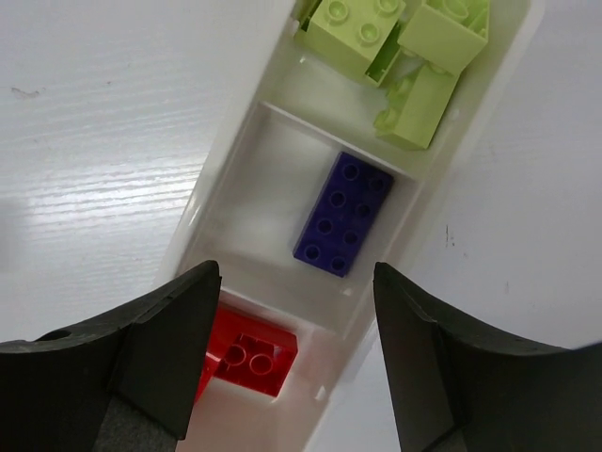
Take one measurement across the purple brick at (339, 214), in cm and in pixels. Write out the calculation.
True size ≈ 3.3 cm
Opposite edges: (316, 202), (369, 229)
Size in pixels = √((369 - 316)² + (229 - 202)²) = 59 px
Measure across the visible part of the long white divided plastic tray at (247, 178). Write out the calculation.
True size ≈ 9.6 cm
Opposite edges: (212, 148), (414, 253)
Size in pixels = √((414 - 212)² + (253 - 148)²) = 228 px
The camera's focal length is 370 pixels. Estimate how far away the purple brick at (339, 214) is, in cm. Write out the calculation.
Depth = focal length · true size / size in pixels = 370 · 3.3 / 59 = 20.7 cm
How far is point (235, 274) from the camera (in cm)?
21.4
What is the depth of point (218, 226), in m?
0.21
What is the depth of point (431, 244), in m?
0.23
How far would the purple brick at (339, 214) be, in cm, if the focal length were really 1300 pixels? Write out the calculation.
Depth = focal length · true size / size in pixels = 1300 · 3.3 / 59 = 72.7 cm
